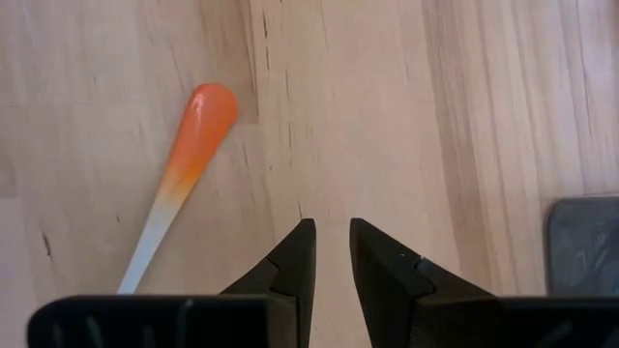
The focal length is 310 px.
Weighing point (206,303) against point (424,40) for camera distance, the nearer is point (206,303).
The additional distance from the camera to point (463,191), beyond point (292,260), is 12.4 cm.
Point (59,133) appears at a camera distance of 11.8 cm.
From the viewpoint of this photo, point (154,115) is 13.1 cm away.
